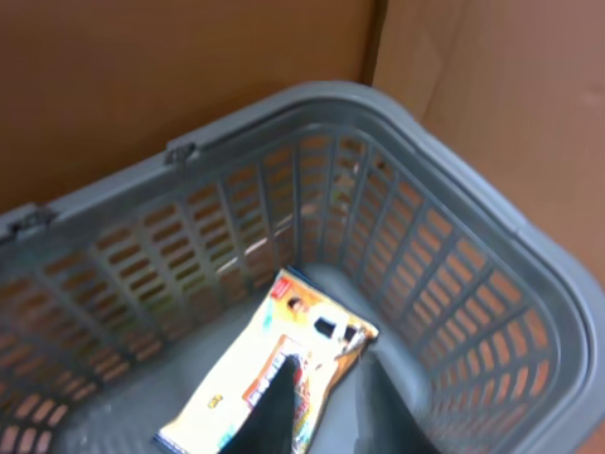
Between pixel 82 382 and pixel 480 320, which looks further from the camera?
pixel 82 382

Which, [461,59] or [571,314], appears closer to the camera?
[571,314]

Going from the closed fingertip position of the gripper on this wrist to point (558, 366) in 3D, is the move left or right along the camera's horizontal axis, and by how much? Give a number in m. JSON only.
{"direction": "right", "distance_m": 0.151}

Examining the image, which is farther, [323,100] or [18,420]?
[18,420]

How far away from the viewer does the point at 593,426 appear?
20.1 centimetres

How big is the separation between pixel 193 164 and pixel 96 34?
9.8cm

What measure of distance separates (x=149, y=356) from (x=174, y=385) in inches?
1.65

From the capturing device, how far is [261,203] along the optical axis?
391mm

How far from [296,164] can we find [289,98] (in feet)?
0.223

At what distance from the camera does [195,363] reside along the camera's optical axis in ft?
1.531

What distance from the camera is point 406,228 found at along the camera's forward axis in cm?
35.9

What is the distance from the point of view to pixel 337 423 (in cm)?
43.0

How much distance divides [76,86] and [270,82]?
155 millimetres

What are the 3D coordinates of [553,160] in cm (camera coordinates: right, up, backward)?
(31.4, 8.3, -48.5)

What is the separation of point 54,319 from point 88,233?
0.093 m

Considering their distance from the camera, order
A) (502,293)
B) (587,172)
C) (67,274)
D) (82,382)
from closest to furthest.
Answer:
(502,293) < (67,274) < (82,382) < (587,172)

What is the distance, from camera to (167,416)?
43.9 cm

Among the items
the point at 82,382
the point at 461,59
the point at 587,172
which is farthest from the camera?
the point at 461,59

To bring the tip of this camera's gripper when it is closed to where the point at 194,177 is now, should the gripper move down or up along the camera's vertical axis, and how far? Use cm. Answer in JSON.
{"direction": "up", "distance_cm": 7.2}

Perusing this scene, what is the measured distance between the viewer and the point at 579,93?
41.8 cm

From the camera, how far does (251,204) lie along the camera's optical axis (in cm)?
38.3

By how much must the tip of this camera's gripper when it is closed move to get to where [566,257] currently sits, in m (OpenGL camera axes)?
(0.161, 0.014, -0.151)

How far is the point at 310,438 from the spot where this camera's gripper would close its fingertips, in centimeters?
37.0

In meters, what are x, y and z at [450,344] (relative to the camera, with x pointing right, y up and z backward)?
(0.142, -0.113, -0.381)

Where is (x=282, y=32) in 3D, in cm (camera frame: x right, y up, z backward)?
(-1.6, 16.2, -34.0)

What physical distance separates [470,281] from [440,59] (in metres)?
0.357

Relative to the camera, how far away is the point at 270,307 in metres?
0.476
